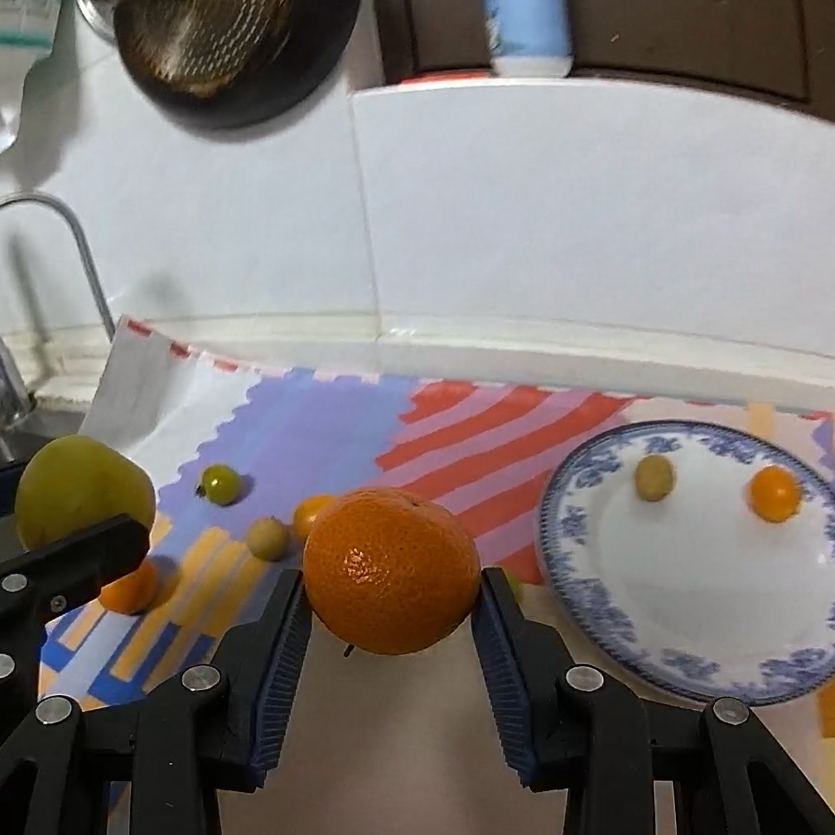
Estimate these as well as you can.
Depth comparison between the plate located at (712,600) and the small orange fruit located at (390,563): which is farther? plate
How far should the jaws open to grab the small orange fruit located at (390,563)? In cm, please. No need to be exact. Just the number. 4
